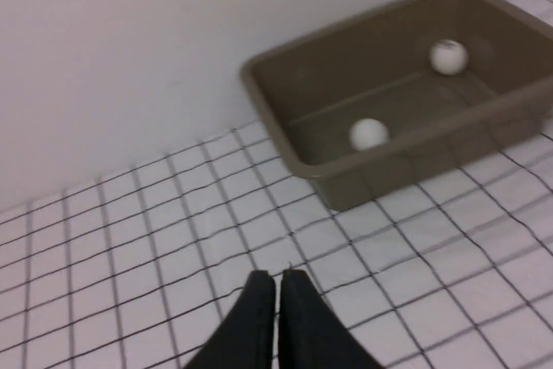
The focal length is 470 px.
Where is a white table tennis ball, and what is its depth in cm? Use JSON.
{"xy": [448, 53], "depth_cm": 57.8}
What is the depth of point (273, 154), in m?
0.573
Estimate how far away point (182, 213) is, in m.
0.537
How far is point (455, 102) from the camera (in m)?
0.563
